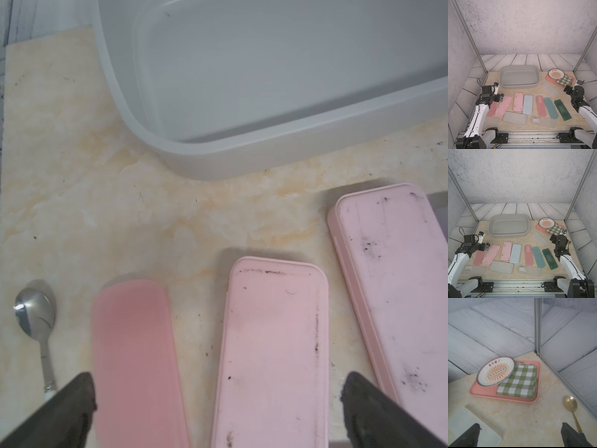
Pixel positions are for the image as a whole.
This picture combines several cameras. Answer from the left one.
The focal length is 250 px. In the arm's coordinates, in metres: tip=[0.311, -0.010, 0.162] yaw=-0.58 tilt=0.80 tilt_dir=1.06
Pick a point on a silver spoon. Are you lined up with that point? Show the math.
Silver spoon: pixel (35, 310)
Going straight down, the gripper lands at: (218, 345)
Gap right in the image ≈ -0.176 m
Gap up in the image ≈ 0.029 m
Image right, in the arm's axes = (cos(yaw), sin(yaw)) = (cos(-0.58), sin(-0.58)) = (0.836, -0.548)
Image up, in the arm's axes = (-sin(yaw), cos(yaw)) = (0.548, 0.836)
Move = gap right * image right + gap up * image up = -0.176 * (0.836, -0.548) + 0.029 * (0.548, 0.836) = (-0.131, 0.121) m
New position = tip + move = (0.311, -0.010) + (-0.131, 0.121) = (0.180, 0.111) m
Distance to move = sqrt((-0.131)^2 + 0.121^2) = 0.178 m
Lined up (within 0.02 m)? 0.178 >= 0.02, so no
